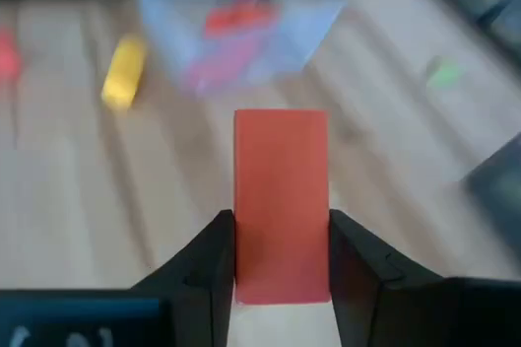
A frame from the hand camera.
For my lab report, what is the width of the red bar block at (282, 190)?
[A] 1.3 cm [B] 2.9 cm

B

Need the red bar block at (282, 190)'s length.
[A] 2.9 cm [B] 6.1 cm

B

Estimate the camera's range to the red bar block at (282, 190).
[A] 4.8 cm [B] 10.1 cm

B

